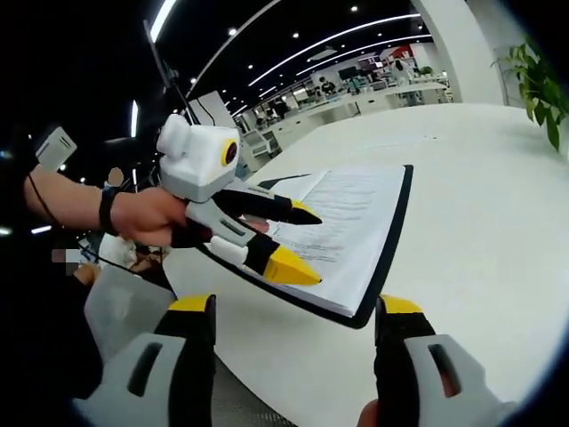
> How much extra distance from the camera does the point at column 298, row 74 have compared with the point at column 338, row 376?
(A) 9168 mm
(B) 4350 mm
(B)
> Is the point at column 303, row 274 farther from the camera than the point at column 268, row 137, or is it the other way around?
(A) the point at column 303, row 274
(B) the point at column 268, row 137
(B)
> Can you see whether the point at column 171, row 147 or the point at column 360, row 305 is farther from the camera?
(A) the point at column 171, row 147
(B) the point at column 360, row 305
(B)
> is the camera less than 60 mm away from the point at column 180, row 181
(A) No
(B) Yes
(A)
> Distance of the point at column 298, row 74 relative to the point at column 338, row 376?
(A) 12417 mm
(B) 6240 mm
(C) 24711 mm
(B)
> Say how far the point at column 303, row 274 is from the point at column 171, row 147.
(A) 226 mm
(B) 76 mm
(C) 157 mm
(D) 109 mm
(C)
